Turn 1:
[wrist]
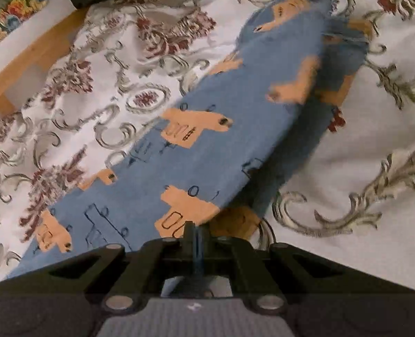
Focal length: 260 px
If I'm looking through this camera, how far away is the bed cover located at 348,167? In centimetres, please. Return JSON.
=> {"estimate_cm": 17.3}
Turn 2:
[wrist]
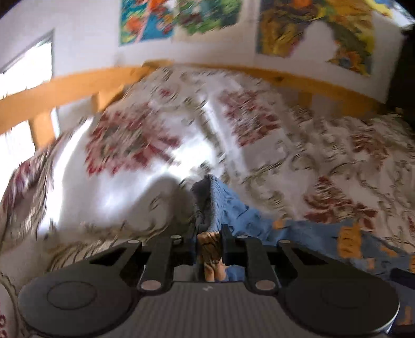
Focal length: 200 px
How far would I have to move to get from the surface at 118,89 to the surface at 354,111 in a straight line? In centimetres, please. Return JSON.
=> {"estimate_cm": 82.1}
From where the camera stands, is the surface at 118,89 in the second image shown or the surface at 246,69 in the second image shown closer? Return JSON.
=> {"estimate": "surface at 118,89 in the second image shown"}
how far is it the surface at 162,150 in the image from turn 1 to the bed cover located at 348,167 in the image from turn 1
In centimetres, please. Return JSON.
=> {"estimate_cm": 16.6}
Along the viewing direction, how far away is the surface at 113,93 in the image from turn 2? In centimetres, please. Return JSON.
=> {"estimate_cm": 43.0}
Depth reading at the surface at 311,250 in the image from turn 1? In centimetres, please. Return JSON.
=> {"estimate_cm": 14.8}
